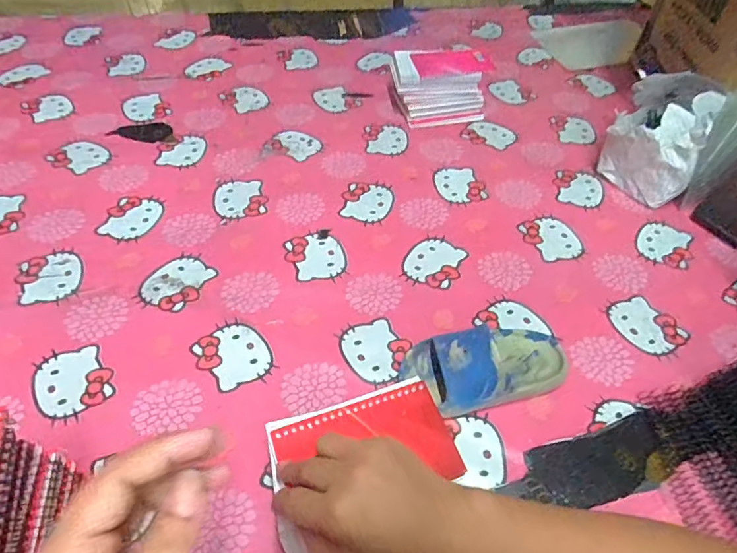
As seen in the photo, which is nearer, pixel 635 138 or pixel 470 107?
pixel 635 138

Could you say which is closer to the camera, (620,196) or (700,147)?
(700,147)

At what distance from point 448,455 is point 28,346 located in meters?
0.464

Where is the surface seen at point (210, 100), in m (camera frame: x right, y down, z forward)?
(-0.271, -0.303, 0.865)

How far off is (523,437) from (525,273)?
21.9 cm

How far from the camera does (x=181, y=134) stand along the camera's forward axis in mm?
804

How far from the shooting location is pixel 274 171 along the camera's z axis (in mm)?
750

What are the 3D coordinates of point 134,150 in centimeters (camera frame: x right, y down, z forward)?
(-35.9, -19.4, 77.3)

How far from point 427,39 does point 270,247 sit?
0.645m

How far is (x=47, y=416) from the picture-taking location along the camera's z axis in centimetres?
49.6

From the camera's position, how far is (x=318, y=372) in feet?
1.759

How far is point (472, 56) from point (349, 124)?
24.1 centimetres

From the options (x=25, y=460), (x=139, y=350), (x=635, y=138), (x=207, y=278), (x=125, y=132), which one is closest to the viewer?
(x=25, y=460)

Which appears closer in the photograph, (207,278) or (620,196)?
(207,278)

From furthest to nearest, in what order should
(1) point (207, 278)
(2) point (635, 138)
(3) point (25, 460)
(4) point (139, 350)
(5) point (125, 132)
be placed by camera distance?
(5) point (125, 132)
(2) point (635, 138)
(1) point (207, 278)
(4) point (139, 350)
(3) point (25, 460)

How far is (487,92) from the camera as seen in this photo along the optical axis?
0.903 metres

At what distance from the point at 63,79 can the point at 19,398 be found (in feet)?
2.097

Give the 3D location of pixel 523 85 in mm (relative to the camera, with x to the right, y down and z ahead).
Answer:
(288, -355, 934)

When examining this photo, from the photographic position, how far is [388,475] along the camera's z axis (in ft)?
0.985

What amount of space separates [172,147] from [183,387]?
423 millimetres

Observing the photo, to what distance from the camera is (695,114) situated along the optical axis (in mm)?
666

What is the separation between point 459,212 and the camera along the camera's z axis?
2.310 ft

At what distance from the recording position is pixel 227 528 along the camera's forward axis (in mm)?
435
